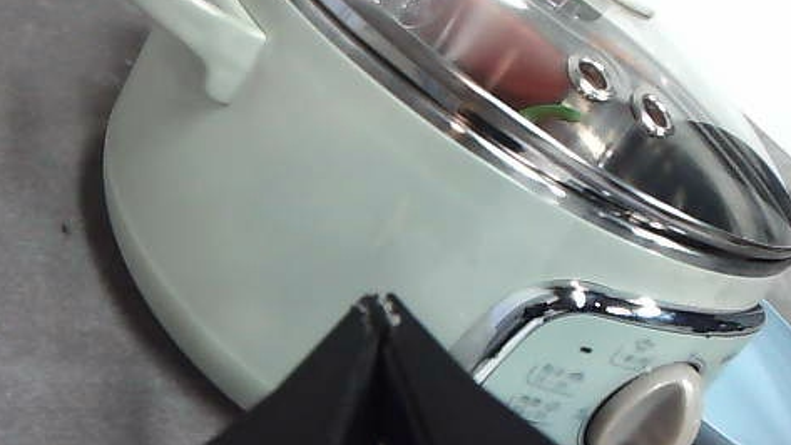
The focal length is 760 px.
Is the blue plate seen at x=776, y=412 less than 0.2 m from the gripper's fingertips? No
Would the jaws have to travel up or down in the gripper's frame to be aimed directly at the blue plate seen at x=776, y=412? Down
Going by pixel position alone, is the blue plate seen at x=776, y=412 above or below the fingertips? Below
